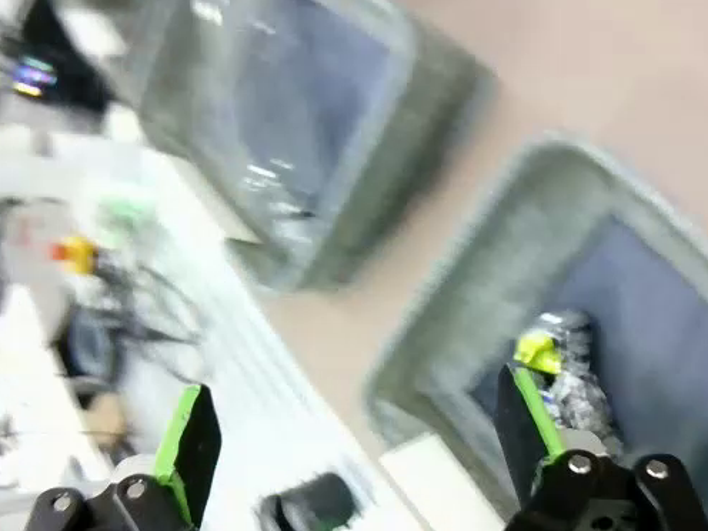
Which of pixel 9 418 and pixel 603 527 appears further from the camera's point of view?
pixel 9 418

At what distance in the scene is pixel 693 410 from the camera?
262mm

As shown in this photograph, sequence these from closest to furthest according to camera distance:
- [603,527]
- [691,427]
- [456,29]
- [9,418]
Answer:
[603,527] < [691,427] < [456,29] < [9,418]

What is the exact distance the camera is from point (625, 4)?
29.8 cm

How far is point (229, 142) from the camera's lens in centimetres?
48.1

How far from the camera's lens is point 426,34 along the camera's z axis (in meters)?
0.28

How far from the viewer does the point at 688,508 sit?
7.6 cm

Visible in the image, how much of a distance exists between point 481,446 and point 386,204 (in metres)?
0.19

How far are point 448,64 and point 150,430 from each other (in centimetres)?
71.6

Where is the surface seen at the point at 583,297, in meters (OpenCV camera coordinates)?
(0.147, 0.020, 0.310)

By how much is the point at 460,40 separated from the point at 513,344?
0.23 meters

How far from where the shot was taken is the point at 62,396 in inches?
32.42

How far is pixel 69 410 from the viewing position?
31.45 inches

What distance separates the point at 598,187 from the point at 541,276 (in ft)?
0.22

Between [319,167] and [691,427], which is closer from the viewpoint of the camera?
[691,427]

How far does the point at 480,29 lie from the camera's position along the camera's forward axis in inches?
13.99

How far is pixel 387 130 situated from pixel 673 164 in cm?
18.6

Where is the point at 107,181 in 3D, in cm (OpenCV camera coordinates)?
(-40.8, -13.9, 78.6)

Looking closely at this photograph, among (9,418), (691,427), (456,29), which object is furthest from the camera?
(9,418)

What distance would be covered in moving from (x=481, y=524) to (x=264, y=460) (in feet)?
1.21

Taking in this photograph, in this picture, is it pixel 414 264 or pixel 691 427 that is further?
pixel 414 264

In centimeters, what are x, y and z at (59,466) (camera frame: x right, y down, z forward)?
(-55.7, 38.0, 82.0)

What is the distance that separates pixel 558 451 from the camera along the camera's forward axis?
0.331 feet
